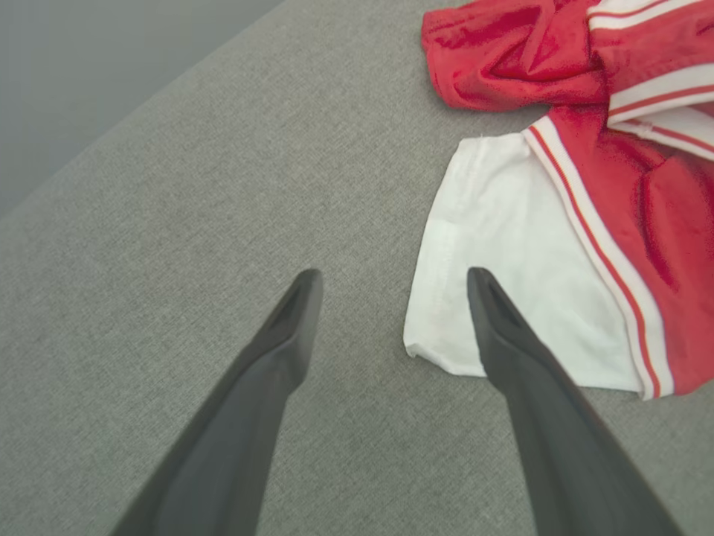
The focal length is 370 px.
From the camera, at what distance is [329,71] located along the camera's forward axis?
0.24 meters

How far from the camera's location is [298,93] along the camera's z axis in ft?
0.79

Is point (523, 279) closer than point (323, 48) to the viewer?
Yes

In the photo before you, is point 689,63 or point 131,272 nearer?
point 689,63

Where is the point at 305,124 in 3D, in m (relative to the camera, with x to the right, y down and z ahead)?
(-0.033, -0.092, 0.232)

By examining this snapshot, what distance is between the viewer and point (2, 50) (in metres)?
0.34

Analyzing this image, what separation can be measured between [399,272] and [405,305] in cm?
1.8

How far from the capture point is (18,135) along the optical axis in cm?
41.4

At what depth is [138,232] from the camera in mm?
226

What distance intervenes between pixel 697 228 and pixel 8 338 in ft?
1.30

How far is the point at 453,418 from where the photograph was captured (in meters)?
0.18

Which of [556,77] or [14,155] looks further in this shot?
[14,155]

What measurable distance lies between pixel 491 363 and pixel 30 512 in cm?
25.4

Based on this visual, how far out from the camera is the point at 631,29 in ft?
0.61

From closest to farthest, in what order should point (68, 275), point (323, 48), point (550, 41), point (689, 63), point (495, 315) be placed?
point (495, 315)
point (689, 63)
point (550, 41)
point (68, 275)
point (323, 48)

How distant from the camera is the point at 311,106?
236 millimetres

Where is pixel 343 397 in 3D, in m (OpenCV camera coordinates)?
(-0.007, 0.067, 0.188)

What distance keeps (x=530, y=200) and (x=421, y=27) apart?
0.14 metres

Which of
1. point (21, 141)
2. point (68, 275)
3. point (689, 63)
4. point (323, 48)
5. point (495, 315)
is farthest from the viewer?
point (21, 141)

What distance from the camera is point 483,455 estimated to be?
0.18 m

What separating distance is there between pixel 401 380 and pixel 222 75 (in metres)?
0.24

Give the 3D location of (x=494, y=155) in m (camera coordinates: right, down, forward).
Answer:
(0.077, -0.063, 0.195)

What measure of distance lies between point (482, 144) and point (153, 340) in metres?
0.21
